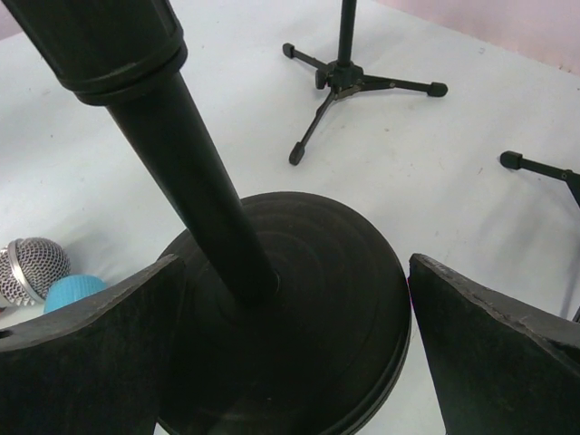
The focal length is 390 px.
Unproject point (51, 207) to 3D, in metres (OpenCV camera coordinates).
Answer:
(-0.224, -0.010, 0.369)

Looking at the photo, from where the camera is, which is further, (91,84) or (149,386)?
(149,386)

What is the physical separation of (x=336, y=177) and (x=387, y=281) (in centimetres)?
25.4

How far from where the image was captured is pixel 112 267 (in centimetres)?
32.7

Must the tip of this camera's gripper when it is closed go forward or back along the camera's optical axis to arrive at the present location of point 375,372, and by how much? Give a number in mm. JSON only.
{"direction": "back", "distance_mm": 29}

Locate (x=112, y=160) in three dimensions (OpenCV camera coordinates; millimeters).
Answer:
(-183, -58, 405)

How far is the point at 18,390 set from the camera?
61mm

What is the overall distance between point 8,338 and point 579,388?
99 millimetres

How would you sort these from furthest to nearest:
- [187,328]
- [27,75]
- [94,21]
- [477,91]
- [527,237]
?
[27,75], [477,91], [527,237], [187,328], [94,21]

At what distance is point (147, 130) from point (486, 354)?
0.298 feet

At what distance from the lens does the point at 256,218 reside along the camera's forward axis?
0.530 feet

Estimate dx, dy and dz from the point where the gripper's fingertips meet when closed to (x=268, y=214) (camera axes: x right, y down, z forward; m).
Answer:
(-0.011, -0.019, 0.013)

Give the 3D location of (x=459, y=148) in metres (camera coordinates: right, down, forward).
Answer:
(0.178, -0.073, 0.405)

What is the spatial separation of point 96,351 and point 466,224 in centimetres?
32.9

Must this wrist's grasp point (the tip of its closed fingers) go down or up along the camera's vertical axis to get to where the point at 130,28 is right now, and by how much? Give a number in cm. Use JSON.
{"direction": "up", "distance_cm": 5.0}

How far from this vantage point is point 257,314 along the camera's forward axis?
0.134m

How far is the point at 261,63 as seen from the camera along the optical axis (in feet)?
1.666

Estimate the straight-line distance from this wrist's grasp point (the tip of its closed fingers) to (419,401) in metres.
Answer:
0.173

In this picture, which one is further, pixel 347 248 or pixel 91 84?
pixel 347 248

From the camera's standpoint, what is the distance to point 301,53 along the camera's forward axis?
495mm

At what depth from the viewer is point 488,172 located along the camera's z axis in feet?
1.254

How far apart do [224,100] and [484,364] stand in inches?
16.88

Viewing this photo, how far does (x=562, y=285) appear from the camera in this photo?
306mm

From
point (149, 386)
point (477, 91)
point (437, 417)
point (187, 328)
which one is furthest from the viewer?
point (477, 91)

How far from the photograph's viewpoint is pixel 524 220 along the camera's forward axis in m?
0.345

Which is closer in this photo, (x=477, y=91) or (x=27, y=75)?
(x=477, y=91)

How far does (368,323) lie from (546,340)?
0.063m
